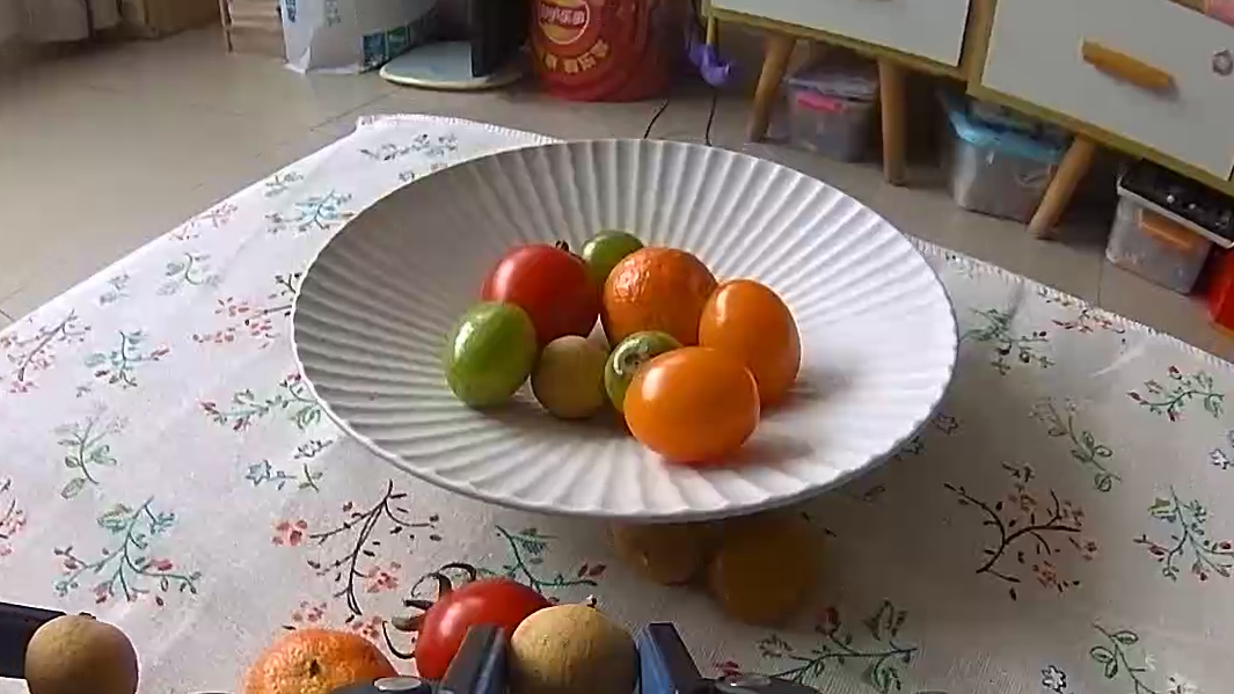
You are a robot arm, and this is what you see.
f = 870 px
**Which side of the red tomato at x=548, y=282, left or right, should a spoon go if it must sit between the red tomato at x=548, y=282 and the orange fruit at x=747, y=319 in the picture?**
right

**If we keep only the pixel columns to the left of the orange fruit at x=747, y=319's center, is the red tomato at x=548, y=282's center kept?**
yes

